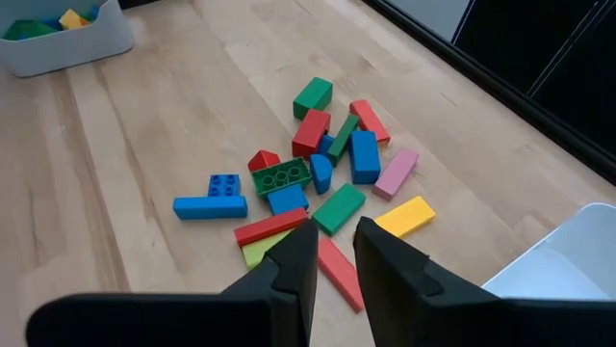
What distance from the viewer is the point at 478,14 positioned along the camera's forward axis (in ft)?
5.000

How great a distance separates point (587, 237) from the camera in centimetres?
29.8

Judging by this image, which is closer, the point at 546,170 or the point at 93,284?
the point at 93,284

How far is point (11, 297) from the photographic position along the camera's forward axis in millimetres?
298

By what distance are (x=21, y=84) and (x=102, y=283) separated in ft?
1.238

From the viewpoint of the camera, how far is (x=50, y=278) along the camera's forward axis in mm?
308

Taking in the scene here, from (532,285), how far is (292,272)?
1.136 feet

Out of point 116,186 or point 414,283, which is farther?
point 116,186

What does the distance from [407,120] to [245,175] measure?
239mm

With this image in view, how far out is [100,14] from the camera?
1.491ft

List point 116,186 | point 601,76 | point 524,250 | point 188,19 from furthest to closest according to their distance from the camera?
point 601,76 > point 188,19 > point 116,186 > point 524,250

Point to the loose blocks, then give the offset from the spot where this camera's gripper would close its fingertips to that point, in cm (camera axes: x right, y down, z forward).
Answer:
(318, 168), offset (-0.1, -2.5, 24.4)

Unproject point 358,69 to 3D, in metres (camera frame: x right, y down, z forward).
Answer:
(0.079, -0.169, 0.503)

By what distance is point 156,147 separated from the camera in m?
0.404

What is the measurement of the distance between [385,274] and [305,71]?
463 mm

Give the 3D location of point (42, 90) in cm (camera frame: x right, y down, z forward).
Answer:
(-40.2, -12.6, 46.2)

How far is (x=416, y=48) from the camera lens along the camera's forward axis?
1.767ft

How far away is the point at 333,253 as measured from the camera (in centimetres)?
31.4
